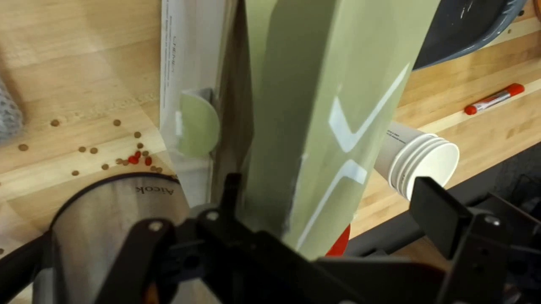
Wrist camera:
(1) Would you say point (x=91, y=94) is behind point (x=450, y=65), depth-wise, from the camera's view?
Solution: no
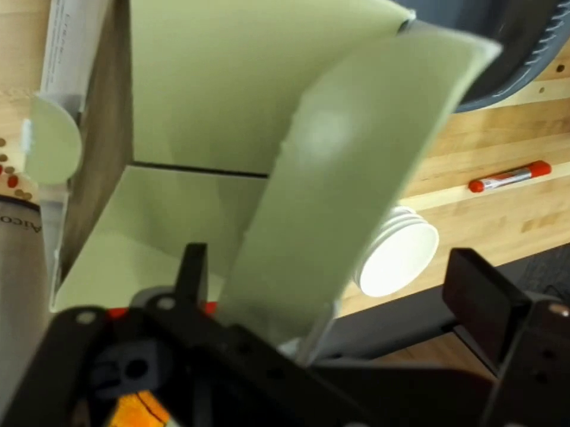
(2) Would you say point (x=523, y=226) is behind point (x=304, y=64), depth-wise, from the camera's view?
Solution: yes
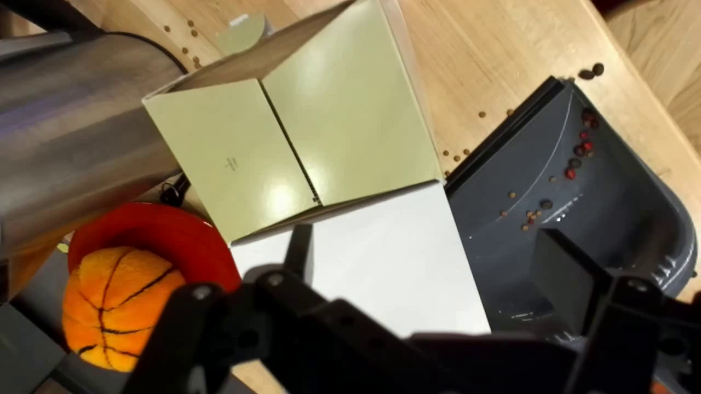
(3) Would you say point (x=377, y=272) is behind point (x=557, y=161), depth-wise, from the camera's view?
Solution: no
